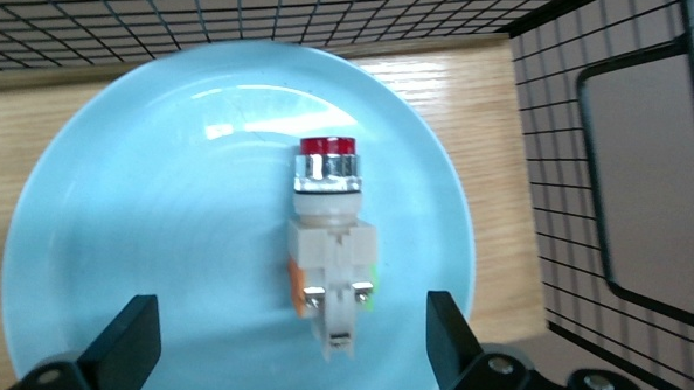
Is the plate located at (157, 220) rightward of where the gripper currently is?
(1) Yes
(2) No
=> (2)
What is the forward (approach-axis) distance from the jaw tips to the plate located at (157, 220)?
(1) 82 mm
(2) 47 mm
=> (2)
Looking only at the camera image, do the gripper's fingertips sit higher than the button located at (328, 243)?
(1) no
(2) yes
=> (1)
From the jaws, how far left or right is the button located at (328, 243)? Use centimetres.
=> right: 1.2 cm
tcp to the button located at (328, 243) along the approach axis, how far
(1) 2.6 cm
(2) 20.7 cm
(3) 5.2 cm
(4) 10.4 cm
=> (1)
